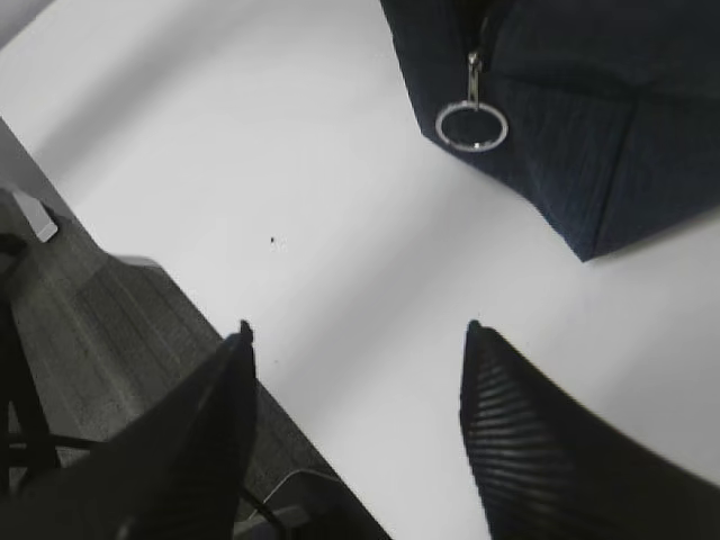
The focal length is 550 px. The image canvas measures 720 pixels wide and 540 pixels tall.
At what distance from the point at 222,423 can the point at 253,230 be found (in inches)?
10.99

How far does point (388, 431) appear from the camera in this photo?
0.267 meters

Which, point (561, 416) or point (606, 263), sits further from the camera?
point (606, 263)

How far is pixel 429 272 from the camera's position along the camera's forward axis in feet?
0.975

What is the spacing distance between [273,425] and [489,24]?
114.2 cm

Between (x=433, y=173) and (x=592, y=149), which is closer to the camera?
(x=592, y=149)

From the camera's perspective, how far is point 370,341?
0.293 meters

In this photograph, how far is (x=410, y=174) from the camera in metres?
0.334

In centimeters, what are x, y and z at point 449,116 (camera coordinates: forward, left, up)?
(25.6, -4.0, 6.2)

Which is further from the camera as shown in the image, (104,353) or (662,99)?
(104,353)

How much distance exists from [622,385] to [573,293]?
47 millimetres

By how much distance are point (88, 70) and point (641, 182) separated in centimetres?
53.7

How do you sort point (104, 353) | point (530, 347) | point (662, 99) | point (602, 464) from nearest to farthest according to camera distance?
point (602, 464)
point (662, 99)
point (530, 347)
point (104, 353)

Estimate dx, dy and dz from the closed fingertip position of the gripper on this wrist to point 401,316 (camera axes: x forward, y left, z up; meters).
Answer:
(0.171, -0.022, -0.010)

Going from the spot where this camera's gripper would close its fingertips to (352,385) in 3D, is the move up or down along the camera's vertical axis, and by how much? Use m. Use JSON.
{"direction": "down", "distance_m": 0.045}

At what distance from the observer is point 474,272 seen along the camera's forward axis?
28.7cm

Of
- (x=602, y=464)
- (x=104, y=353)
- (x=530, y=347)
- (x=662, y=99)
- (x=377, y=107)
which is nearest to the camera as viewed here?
(x=602, y=464)

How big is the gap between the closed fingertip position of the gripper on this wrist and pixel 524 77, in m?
0.126

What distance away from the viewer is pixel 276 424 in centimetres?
120.7

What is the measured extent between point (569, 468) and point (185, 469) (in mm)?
50

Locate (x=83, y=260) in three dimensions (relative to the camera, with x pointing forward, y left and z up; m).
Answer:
(1.800, 0.902, -0.036)

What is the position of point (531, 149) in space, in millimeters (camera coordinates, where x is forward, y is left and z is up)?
(224, -68, 41)

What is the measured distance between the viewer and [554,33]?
16.9 cm

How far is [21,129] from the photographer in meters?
0.556

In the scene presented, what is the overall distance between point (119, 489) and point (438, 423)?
0.694ft

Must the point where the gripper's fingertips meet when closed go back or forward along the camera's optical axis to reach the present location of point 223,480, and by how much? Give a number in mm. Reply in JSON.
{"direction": "back", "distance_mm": 25}

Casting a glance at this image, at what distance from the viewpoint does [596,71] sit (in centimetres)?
17.2
